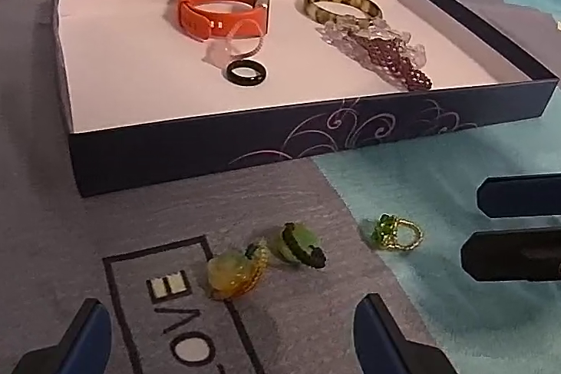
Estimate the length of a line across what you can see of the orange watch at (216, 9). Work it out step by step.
Physical size ≈ 5.7 cm
Opposite edges: (177, 11), (268, 8)
Size in pixels = sqrt((268 - 177)^2 + (11 - 8)^2) = 91 px
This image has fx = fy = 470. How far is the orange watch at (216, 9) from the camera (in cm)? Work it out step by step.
Depth = focal length * physical size / size in pixels = 470 * 5.7 / 91 = 29.4 cm
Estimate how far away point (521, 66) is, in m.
0.28
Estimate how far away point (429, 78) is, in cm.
26.2
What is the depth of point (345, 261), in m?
0.17
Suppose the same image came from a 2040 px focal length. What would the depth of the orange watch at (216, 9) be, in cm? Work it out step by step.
Depth = focal length * physical size / size in pixels = 2040 * 5.7 / 91 = 127.8 cm
